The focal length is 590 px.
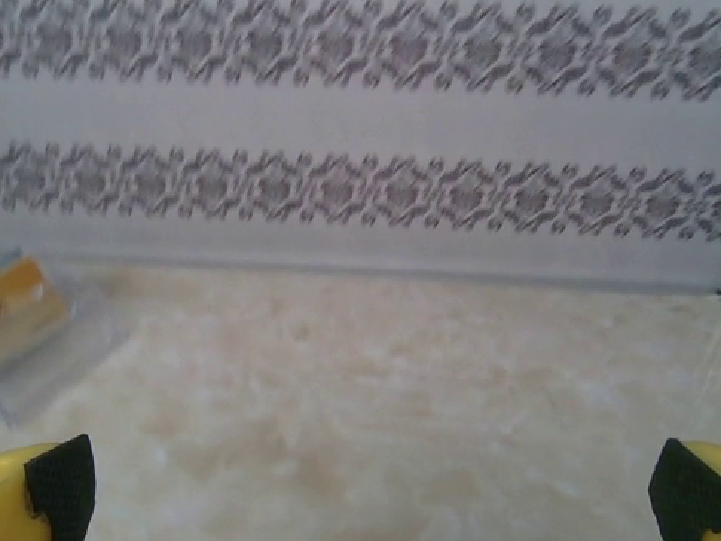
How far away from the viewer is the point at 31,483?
0.081 meters

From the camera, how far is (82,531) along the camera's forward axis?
9.5 cm

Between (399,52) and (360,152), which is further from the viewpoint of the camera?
(360,152)

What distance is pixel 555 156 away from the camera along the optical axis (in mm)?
513

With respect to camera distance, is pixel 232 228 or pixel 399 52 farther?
pixel 232 228

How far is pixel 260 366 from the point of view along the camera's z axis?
1.481ft

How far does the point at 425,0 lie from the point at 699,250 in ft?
1.141

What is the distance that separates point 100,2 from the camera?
0.471 m

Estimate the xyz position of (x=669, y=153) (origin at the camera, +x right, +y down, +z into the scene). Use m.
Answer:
(0.271, -0.102, 0.503)

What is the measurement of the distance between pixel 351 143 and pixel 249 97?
9.8cm

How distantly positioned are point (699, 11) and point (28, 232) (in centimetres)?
63.9

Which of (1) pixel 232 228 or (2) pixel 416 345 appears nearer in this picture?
(2) pixel 416 345

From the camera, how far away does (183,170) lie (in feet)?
1.792

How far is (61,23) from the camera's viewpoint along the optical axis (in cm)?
48.2

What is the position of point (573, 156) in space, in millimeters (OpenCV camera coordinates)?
(188, -101, 512)

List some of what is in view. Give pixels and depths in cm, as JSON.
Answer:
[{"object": "case", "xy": [18, 350], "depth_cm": 43.2}]

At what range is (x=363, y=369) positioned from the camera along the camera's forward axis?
44.9 cm

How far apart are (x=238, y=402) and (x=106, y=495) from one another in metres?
0.102
